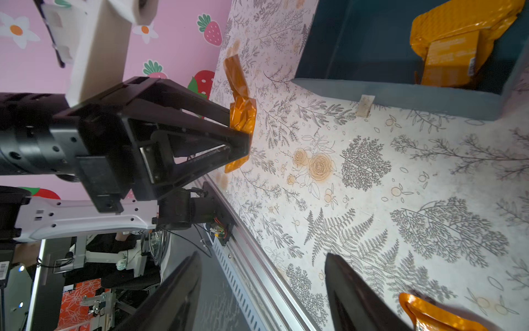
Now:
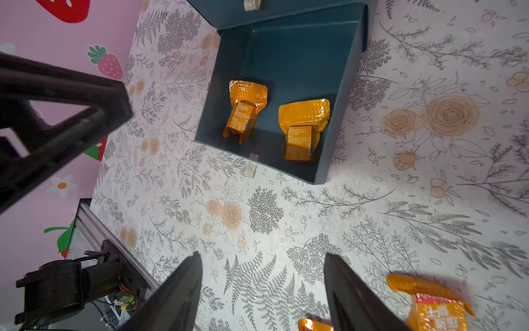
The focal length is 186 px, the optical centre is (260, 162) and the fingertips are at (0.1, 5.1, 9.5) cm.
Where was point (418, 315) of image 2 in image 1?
out of view
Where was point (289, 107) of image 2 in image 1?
[433, 14]
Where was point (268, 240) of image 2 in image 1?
[365, 197]
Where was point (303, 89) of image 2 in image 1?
out of view
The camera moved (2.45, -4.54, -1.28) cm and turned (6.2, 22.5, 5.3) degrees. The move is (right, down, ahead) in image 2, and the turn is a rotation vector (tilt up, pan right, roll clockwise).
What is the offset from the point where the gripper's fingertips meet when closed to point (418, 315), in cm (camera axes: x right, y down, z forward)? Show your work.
Same point in image 1: out of view, so can't triangulate
Estimated depth ~ 16.6 cm
Right of the camera ~ 14.1 cm
Down from the camera ~ 12.8 cm
Offset = (right, down, depth) - fingertips = (14.1, 12.8, 16.6) - (0.1, 5.1, 9.5) = (14.0, 7.7, 7.1) cm
Between the fingers? no
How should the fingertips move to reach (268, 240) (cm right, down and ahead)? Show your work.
Same point in image 1: (365, 197)
Lens distortion: small, but non-square pixels can throw off triangulation
Estimated depth ~ 26.5 cm
Right of the camera ~ 1.1 cm
Down from the camera ~ 10.3 cm
Offset = (right, down, depth) - fingertips = (1.1, 10.3, 26.5) - (0.1, 5.1, 9.5) = (1.0, 5.2, 17.0) cm
Between the fingers? no
